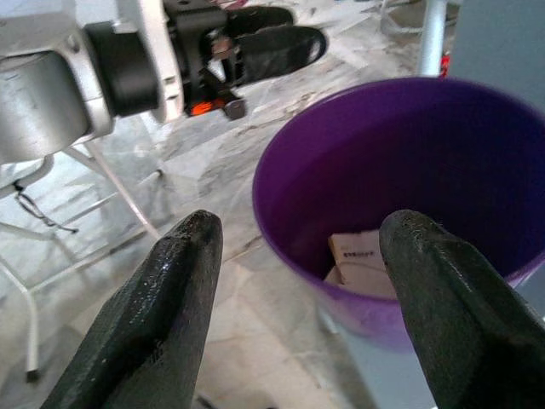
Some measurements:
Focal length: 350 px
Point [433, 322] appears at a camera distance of 70 mm.
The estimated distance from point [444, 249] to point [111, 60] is 181 mm.
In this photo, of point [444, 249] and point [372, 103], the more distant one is point [372, 103].
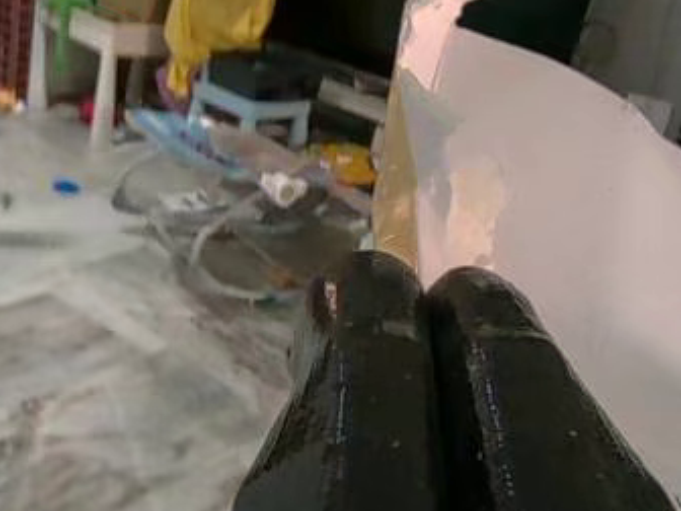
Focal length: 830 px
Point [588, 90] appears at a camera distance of 167 mm.
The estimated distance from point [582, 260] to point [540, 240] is 11 mm.
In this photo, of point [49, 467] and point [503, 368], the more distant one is point [49, 467].
